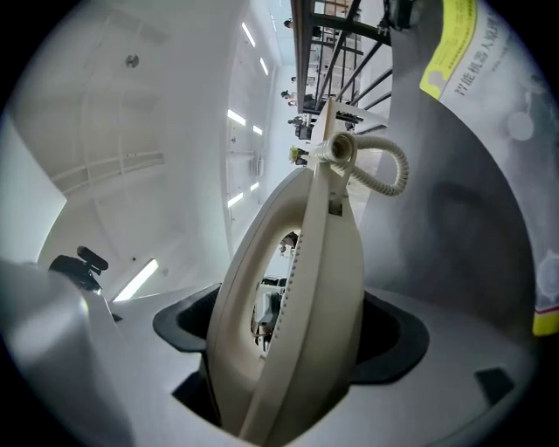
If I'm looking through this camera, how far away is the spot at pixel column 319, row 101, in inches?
48.0

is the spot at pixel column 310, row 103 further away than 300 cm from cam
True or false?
false

